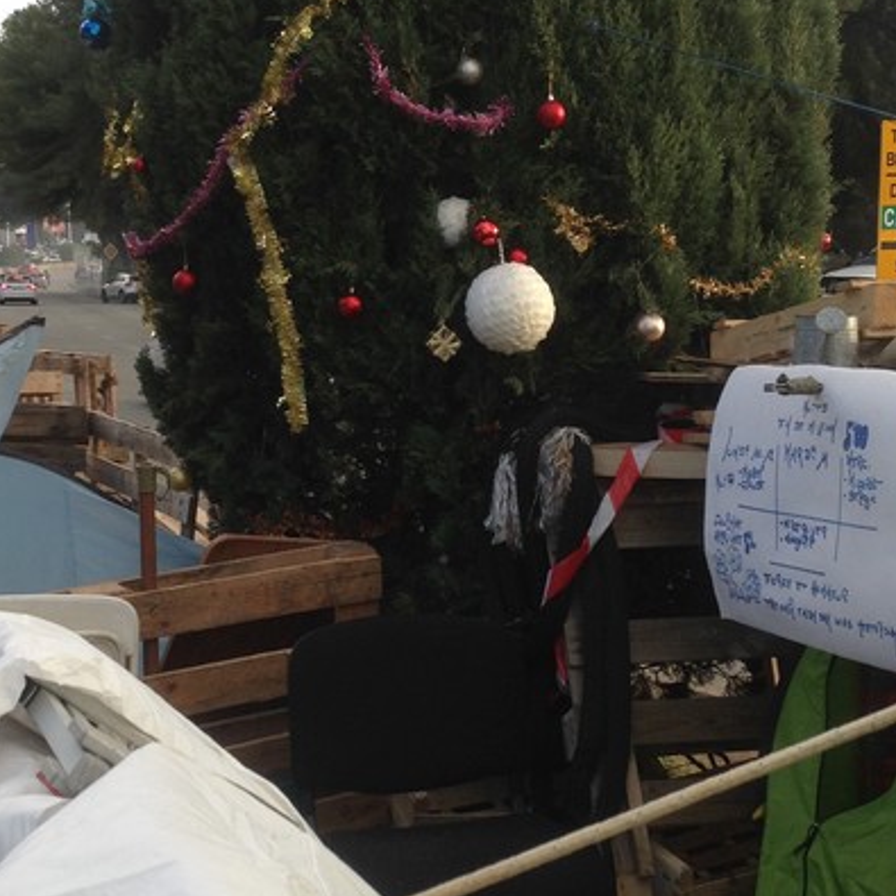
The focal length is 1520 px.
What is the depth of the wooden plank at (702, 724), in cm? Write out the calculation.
Endpoints: (632, 726), (773, 722)
Physical size ≈ 37.7 cm
Size in pixels = √((773 - 632)² + (726 - 722)²) = 141 px
Distance from the camera = focal length · physical size / size in pixels = 1520 · 37.7 / 141 = 406.4 cm
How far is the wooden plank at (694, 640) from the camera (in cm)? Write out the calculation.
Endpoints: (630, 648), (777, 641)
Physical size ≈ 39.2 cm
Size in pixels = √((777 - 630)² + (648 - 641)²) = 147 px
Distance from the camera = focal length · physical size / size in pixels = 1520 · 39.2 / 147 = 405.3 cm
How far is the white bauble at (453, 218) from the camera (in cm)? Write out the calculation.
Endpoints: (452, 196), (452, 247)
Physical size ≈ 14.2 cm
Size in pixels = 247 - 196 = 51 px
Distance from the camera = focal length · physical size / size in pixels = 1520 · 14.2 / 51 = 423.2 cm
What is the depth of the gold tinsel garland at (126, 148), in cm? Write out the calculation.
Endpoints: (129, 107), (139, 190)
Physical size ≈ 25.9 cm
Size in pixels = √((139 - 129)² + (190 - 107)²) = 84 px
Distance from the camera = focal length · physical size / size in pixels = 1520 · 25.9 / 84 = 468.7 cm
